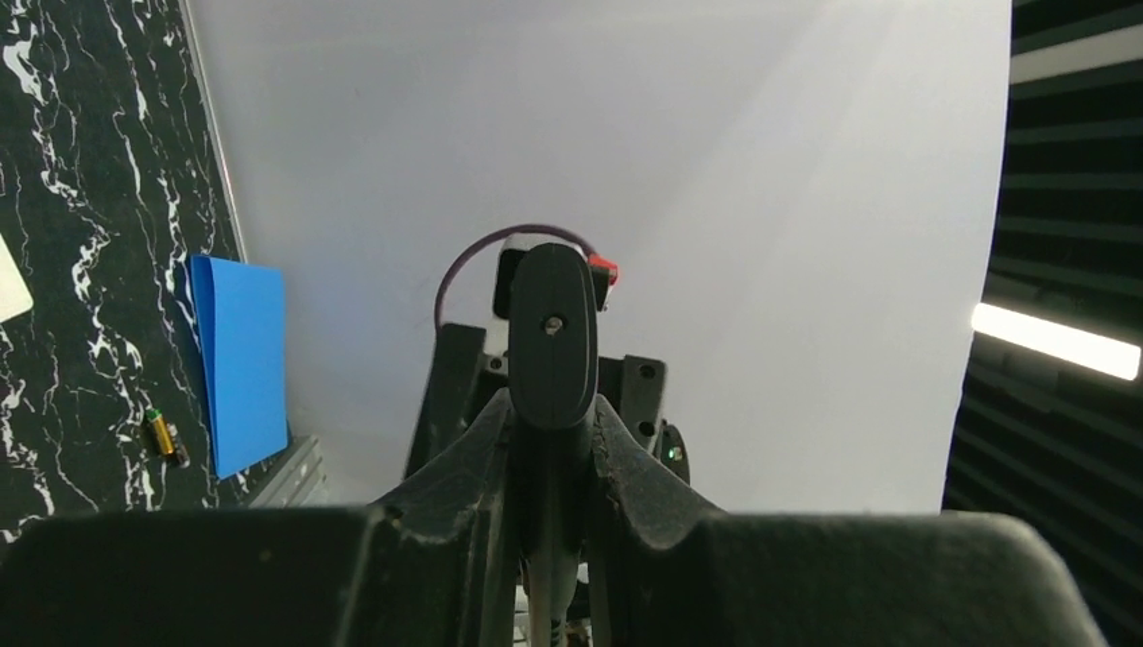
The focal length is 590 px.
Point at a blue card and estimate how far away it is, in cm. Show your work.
Location: (236, 289)
Endpoints: (234, 262), (259, 460)
Size in pixels = √((259 − 234)² + (460 − 262)²) = 200 px
Physical size ≈ 22.8 cm
Depth = focal length × physical size / size in pixels = 590 × 22.8 / 200 = 67.3 cm
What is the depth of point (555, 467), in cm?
9.4
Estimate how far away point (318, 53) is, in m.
0.694
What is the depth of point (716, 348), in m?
0.801
